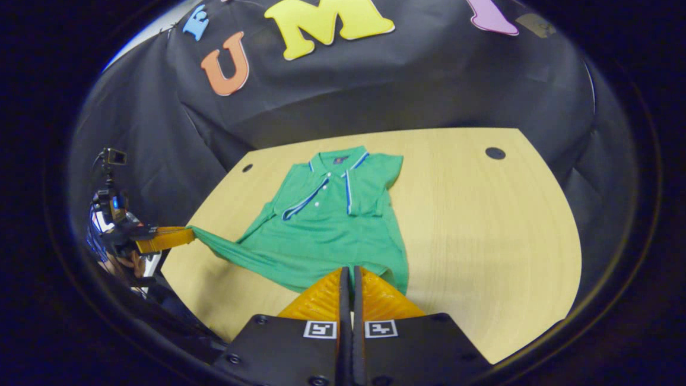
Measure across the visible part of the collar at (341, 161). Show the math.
Physical size ~ 16.7 cm
Endpoints: (310, 167), (365, 158)
Apparent size = sqrt((365 - 310)**2 + (167 - 158)**2) = 56 px
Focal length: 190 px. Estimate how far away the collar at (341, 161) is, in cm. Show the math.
Depth = focal length * physical size / apparent size = 190 * 16.7 / 56 = 56.7 cm
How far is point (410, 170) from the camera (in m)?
0.433
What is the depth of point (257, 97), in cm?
59.2
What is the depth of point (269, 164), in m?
0.671
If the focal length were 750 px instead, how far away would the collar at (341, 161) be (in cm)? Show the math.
Depth = focal length * physical size / apparent size = 750 * 16.7 / 56 = 223.7 cm
